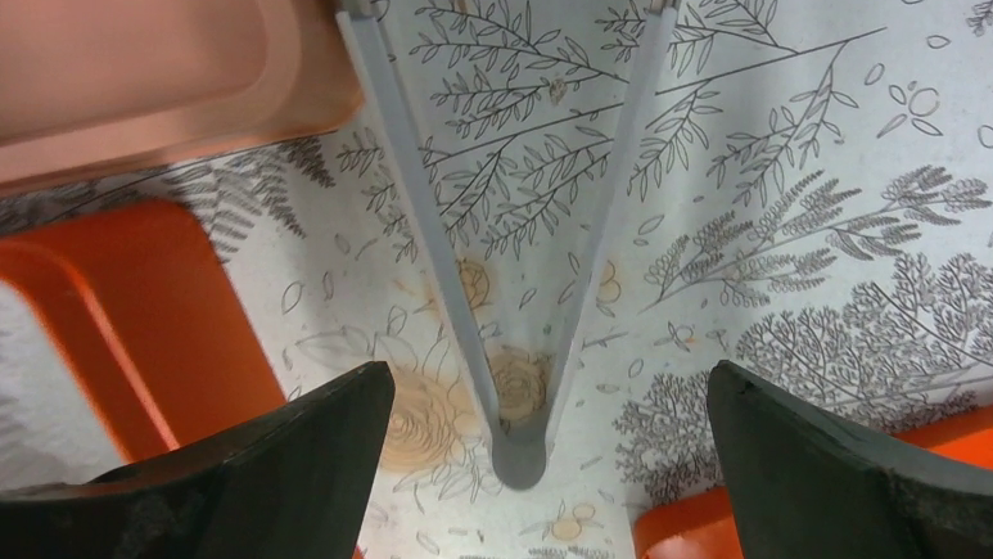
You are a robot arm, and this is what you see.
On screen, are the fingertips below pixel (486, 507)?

No.

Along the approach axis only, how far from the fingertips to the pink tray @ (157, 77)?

Roughly 5.2 cm ahead of the tips.

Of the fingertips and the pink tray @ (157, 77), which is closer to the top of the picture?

The pink tray @ (157, 77) is nearer the top of the picture than the fingertips.

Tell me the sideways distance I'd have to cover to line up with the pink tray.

Just about 9.9 cm to the left.

